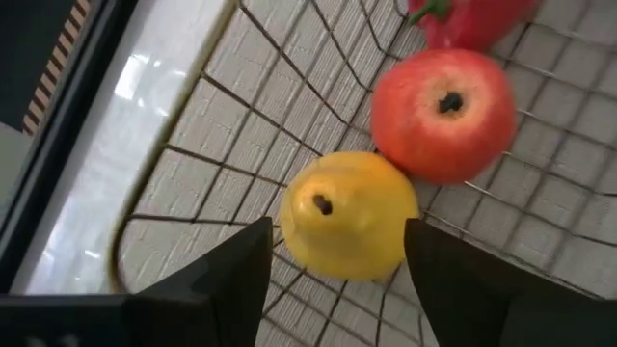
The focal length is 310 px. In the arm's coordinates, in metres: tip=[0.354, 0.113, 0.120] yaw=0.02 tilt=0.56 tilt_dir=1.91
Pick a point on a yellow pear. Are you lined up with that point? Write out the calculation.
Yellow pear: pixel (349, 214)
Going straight down, the gripper lands at: (346, 231)
Gap right in the image ≈ 0.001 m
Gap up in the image ≈ 0.007 m
Image right, in the arm's axes = (cos(yaw), sin(yaw)) = (cos(0.02), sin(0.02)) = (1.000, 0.020)
Image up, in the arm's axes = (-sin(yaw), cos(yaw)) = (-0.020, 1.000)
Move = gap right · image right + gap up · image up = 0.001 · (1.000, 0.020) + 0.007 · (-0.020, 1.000) = (0.001, 0.007) m
Target = tip + move = (0.354, 0.113) + (0.001, 0.007) = (0.355, 0.120) m
Distance to move = √(0.001² + 0.007²) = 0.007 m
Lined up (within 0.02 m)? 0.007 < 0.02, so yes
